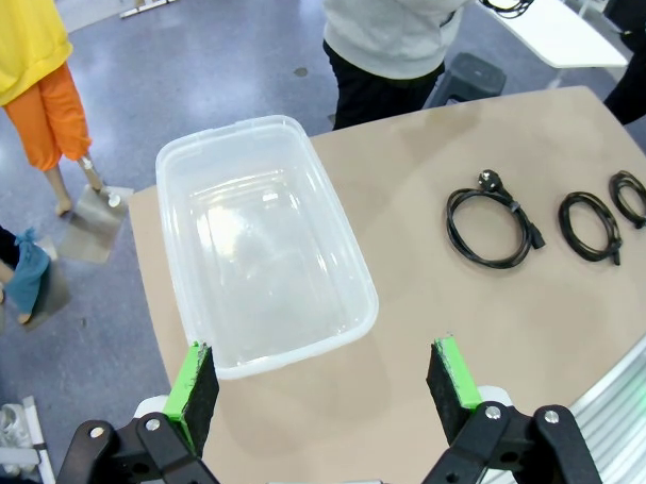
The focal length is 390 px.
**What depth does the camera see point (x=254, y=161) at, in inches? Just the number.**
22.9

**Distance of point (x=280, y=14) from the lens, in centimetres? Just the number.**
239.4

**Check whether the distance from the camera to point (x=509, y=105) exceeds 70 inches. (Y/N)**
N

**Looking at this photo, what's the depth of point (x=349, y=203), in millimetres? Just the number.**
609

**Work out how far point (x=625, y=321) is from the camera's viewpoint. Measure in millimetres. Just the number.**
542

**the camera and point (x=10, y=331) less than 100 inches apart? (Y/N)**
Y

